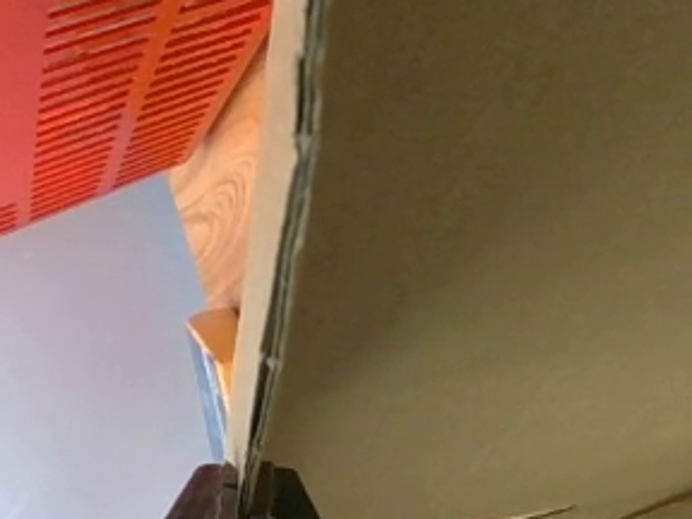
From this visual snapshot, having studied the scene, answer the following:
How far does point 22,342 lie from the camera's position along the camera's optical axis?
73.0cm

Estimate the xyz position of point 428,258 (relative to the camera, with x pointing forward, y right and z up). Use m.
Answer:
(0.134, 0.010, 0.000)

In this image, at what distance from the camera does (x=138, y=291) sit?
762 mm

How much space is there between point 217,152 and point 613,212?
0.483 metres

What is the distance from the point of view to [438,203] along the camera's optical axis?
125 mm

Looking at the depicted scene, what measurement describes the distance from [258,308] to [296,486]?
25 millimetres

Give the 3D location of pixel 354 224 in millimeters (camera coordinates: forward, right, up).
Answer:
(121, 1, 4)

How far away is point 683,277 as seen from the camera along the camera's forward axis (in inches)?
6.36

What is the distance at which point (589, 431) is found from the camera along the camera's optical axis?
0.203 m

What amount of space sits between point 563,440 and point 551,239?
0.073m

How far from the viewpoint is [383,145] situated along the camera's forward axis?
0.369 ft

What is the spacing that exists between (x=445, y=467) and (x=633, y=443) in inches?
1.81

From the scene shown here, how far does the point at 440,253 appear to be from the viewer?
0.439ft

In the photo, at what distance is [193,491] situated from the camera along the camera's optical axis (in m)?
0.127

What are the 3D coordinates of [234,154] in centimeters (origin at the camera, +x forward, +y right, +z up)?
(58.0, -6.4, 5.7)

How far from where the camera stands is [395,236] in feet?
0.416
